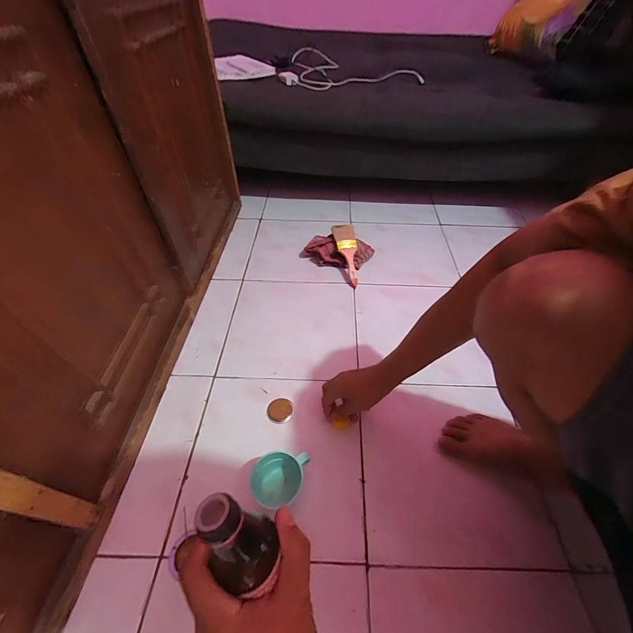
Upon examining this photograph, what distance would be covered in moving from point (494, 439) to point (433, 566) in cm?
22.0

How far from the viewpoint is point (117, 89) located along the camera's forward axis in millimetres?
489

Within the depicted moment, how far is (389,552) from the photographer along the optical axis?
0.462 meters

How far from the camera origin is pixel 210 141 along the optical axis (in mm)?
862

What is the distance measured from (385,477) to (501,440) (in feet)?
0.679

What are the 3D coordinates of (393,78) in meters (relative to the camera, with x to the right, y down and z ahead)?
(0.278, -0.859, 1.116)

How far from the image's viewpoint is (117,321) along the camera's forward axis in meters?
0.547

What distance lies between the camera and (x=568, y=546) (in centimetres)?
46.8

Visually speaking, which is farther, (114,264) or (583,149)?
(583,149)

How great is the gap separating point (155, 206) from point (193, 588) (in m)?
0.610

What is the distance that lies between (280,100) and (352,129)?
24.5 cm

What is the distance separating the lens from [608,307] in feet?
0.723

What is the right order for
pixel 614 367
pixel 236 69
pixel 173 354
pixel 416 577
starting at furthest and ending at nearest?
pixel 236 69 > pixel 173 354 > pixel 416 577 > pixel 614 367

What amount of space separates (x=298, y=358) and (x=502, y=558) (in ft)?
1.556

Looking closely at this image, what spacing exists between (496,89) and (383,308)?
2.779 ft

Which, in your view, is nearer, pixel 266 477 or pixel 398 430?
pixel 266 477

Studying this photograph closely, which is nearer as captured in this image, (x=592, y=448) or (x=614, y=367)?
(x=614, y=367)

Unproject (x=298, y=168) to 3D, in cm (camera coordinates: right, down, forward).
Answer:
(-5.6, -47.7, 100.6)

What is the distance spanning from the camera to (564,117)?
37.12 inches

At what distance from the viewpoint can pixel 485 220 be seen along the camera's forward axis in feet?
3.448

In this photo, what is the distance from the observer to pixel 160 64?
0.608 meters

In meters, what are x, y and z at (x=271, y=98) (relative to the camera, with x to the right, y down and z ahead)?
(-0.141, -0.687, 0.988)

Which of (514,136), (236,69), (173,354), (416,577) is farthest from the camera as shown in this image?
(236,69)
